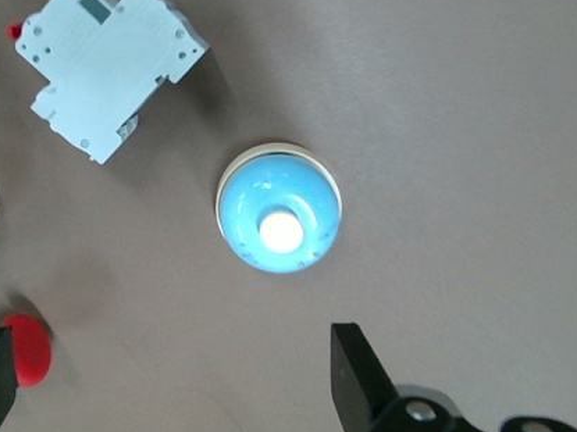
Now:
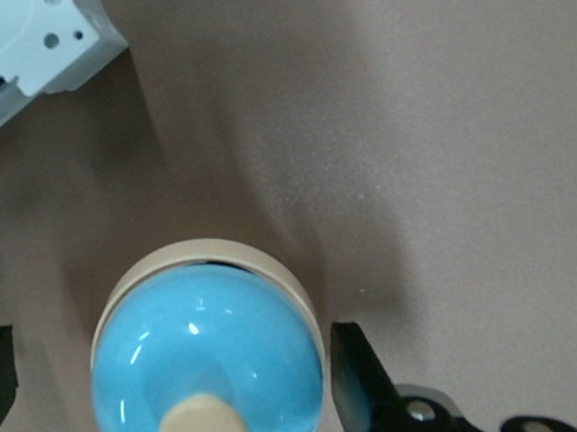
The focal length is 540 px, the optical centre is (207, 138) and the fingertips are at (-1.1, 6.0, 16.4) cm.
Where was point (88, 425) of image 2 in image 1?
[220, 250]
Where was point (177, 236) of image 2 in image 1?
[252, 144]
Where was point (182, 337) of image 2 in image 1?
[263, 189]
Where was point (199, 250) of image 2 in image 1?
[265, 148]
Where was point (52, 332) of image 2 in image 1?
[191, 207]
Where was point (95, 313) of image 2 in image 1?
[213, 192]
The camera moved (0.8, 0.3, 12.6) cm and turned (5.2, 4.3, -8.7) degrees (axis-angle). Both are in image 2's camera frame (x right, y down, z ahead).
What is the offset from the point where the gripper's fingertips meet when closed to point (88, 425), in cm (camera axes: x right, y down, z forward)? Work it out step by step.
In image 1: (220, 250)
Lens distortion: small
Corrected for the turn = (220, 250) rotated by (-5.2, -4.3, 8.7) degrees = (158, 300)
Disparity in y = 300 - 425 = -125 px
Pixels from centre = 300 - 138 = 162 px
Depth = (focal length × move down - pixels from centre × move ahead) / disparity = (540 × 0.3 - 162 × 12.6) / (-125) = (162 - 2041.2) / (-125) = -1879.2 / (-125) = 15.0 cm
Right of the camera = (x - centre x) × depth / focal length = (88 - 207) × 15.0 / 540 = -3.3 cm
Down from the camera = (y - centre y) × depth / focal length = (425 - 138) × 15.0 / 540 = 8.0 cm
From the fingertips = (right, down, depth) - fingertips = (-3.3, 8.0, 15.0) - (-1.1, 6.0, 16.4) = (-2.2, 2.0, -1.4) cm
Is that point where the fingertips would close? no
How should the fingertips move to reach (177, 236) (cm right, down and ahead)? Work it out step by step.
In image 1: (252, 144)
Lens distortion: small
Corrected for the turn = (252, 144) rotated by (-5.2, -4.3, 8.7) degrees = (206, 197)
Disparity in y = 197 - 236 = -39 px
Pixels from centre = 197 - 138 = 59 px
Depth = (focal length × move down - pixels from centre × move ahead) / disparity = (540 × 0.3 - 59 × 12.6) / (-39) = (162 - 743.4) / (-39) = -581.4 / (-39) = 14.9 cm
Right of the camera = (x - centre x) × depth / focal length = (177 - 207) × 14.9 / 540 = -0.8 cm
Down from the camera = (y - centre y) × depth / focal length = (236 - 138) × 14.9 / 540 = 2.7 cm
From the fingertips = (right, down, depth) - fingertips = (-0.8, 2.7, 14.9) - (-1.1, 6.0, 16.4) = (0.3, -3.3, -1.5) cm
Is that point where the fingertips would close? no
